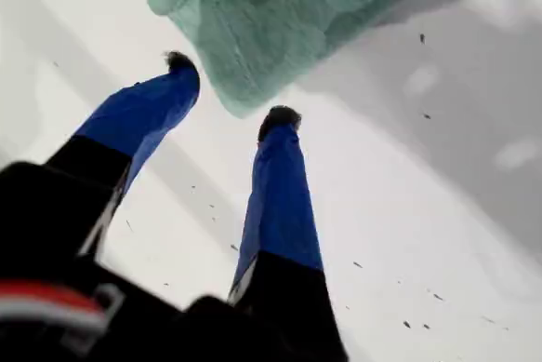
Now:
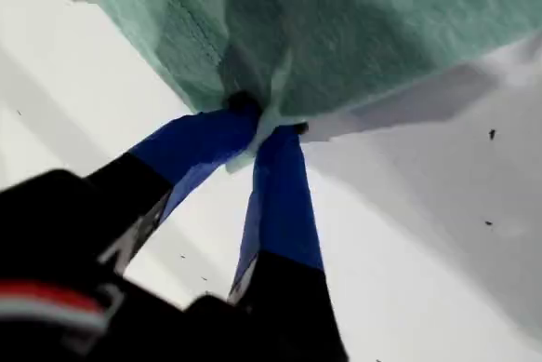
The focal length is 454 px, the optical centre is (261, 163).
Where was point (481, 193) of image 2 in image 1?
[462, 101]
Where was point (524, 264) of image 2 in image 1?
[500, 167]
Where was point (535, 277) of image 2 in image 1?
[509, 179]
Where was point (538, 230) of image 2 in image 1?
[510, 132]
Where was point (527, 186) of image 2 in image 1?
[500, 91]
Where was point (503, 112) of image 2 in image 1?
[478, 23]
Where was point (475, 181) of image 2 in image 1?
[457, 91]
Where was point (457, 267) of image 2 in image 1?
[444, 176]
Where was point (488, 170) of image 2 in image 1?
[468, 79]
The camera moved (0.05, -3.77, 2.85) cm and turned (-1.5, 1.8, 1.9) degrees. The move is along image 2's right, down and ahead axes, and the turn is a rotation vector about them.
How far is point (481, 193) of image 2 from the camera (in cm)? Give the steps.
In image 1: (462, 101)
Lens distortion: small
Without the rotation = (462, 101) rotated by (1.5, -1.8, -1.9) degrees = (444, 83)
Shift in y = 83 - 193 = -110 px
Pixels from centre = 83 - 163 = -80 px
Depth = (focal length * move down - pixels from centre * move ahead) / shift = (454 * (-3.77) - (-80) * 2.85) / (-110) = (-1711.58 - (-228)) / (-110) = -1483.58 / (-110) = 13.5 cm
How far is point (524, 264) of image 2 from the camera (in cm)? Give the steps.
In image 1: (500, 167)
Lens distortion: small
Without the rotation = (500, 167) rotated by (1.5, -1.8, -1.9) degrees = (482, 148)
Shift in y = 148 - 264 = -116 px
Pixels from centre = 148 - 163 = -15 px
Depth = (focal length * move down - pixels from centre * move ahead) / shift = (454 * (-3.77) - (-15) * 2.85) / (-116) = (-1711.58 - (-42.75)) / (-116) = -1668.83 / (-116) = 14.4 cm
